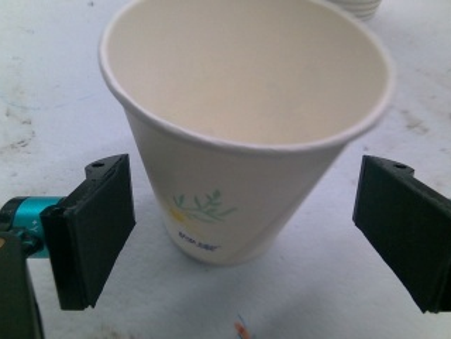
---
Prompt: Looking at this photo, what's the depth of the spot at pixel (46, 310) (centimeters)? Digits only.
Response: 10.7

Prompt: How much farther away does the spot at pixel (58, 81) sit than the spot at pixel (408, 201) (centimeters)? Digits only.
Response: 10.7

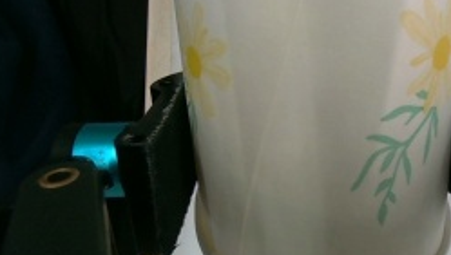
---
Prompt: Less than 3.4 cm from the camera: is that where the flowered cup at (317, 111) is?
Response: No.

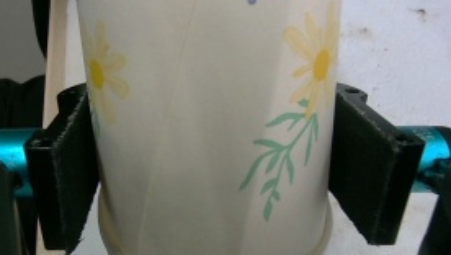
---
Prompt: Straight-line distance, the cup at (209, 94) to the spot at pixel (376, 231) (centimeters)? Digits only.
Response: 5.0

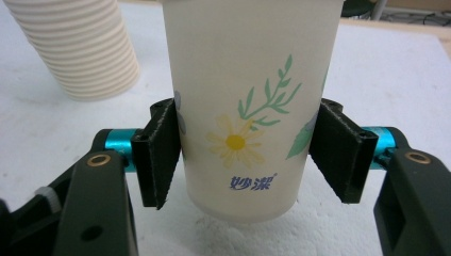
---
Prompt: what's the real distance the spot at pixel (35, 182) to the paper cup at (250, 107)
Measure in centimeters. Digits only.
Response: 15.6

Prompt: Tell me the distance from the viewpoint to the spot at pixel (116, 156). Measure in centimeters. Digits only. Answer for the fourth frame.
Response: 7.1

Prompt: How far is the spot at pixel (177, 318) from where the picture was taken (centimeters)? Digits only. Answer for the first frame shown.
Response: 10.9

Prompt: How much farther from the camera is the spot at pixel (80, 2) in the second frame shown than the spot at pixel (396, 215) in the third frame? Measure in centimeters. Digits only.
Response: 24.3

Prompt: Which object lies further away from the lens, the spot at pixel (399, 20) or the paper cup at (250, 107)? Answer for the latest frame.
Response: spot at pixel (399, 20)

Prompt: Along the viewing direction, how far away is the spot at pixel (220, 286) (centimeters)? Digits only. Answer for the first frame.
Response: 11.8

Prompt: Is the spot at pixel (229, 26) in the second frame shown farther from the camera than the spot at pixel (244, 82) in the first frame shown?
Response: No.

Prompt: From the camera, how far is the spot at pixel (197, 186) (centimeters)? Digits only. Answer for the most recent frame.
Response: 9.8

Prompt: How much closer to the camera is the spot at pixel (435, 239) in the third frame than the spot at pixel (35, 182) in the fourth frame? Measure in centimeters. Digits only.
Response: 7.3

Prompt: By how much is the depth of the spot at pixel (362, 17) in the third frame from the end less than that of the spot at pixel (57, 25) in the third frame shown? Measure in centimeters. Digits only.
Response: 17.9

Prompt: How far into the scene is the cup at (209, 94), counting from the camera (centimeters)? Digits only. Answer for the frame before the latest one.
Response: 6.9

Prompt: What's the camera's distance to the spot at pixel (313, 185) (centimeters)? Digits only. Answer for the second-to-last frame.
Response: 8.8

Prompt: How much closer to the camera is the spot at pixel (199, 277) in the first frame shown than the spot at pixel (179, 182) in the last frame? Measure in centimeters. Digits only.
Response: 2.5

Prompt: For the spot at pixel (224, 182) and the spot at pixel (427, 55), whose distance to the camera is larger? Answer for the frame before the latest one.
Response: spot at pixel (427, 55)

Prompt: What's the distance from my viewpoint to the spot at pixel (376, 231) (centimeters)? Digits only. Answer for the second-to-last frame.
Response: 8.5

